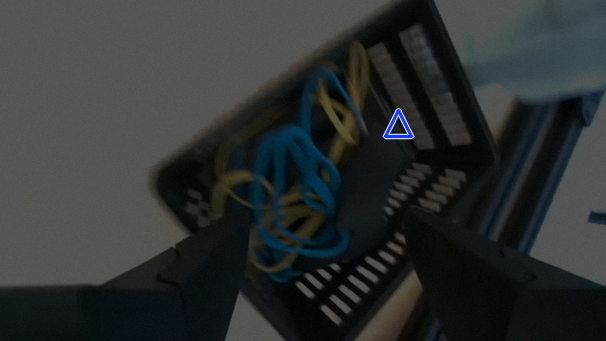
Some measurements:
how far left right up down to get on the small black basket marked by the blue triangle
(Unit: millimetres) 55 right, 11 up
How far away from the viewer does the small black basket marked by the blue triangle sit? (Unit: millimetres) 209
